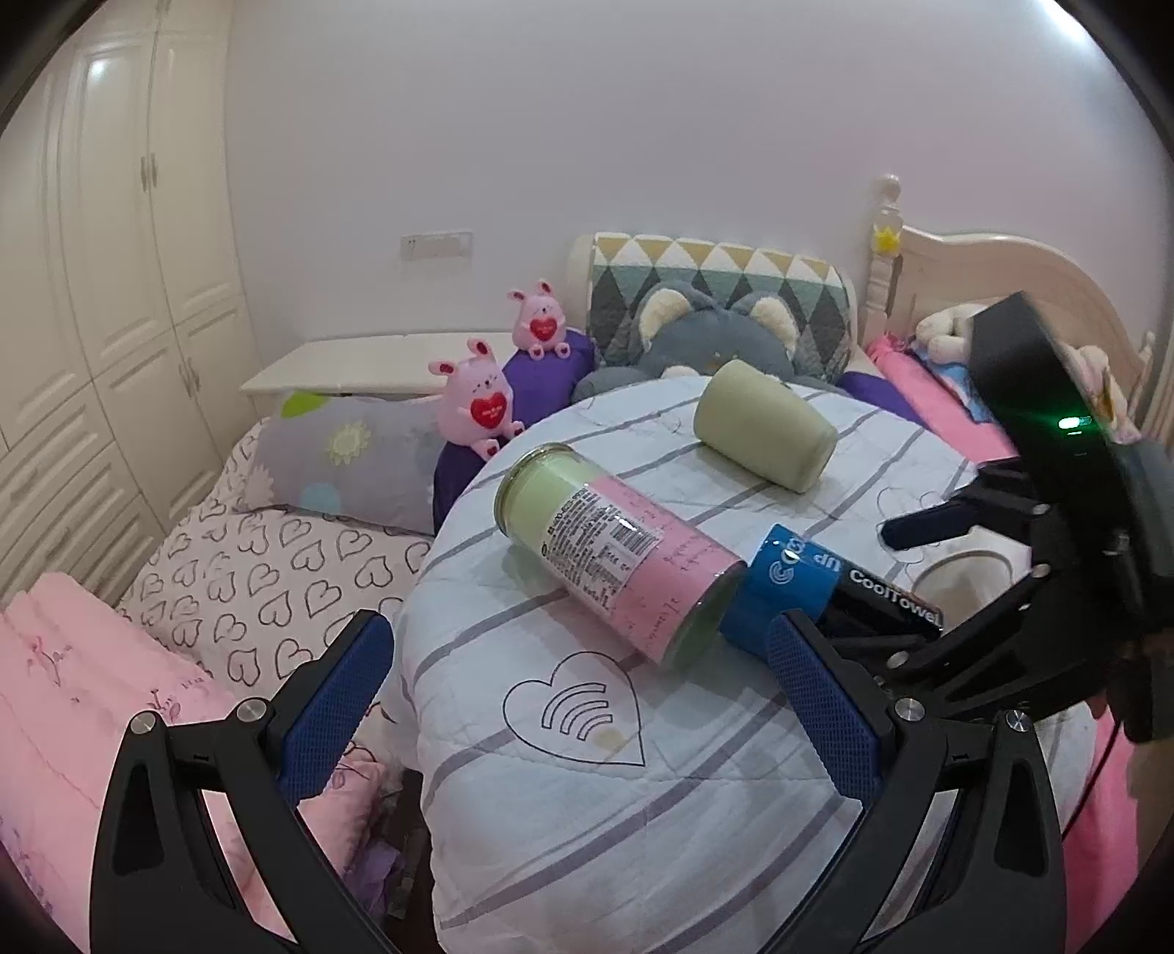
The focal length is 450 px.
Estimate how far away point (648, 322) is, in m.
0.95
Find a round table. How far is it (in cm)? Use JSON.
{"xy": [661, 830], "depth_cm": 14.7}
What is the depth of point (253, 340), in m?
1.50
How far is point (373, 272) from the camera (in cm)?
128.7
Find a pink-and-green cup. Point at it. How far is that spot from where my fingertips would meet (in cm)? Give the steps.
Where the fingertips would meet: at (576, 601), depth ≈ 13.1 cm
Pink-and-green cup: at (617, 558), depth ≈ 20.4 cm
Forward = object depth − fingertip depth = 20.4 − 13.1 = 7.3 cm
Right of the fingertips ≈ 1.9 cm
Down from the fingertips ≈ -0.1 cm
Straight-line distance = √(forward² + right² + down²) = √(7.3² + 1.9² + (-0.1)²) = 7.5 cm
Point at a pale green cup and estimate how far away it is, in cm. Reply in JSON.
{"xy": [764, 426], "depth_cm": 32.0}
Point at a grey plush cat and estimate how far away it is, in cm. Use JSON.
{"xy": [705, 338], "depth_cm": 89.6}
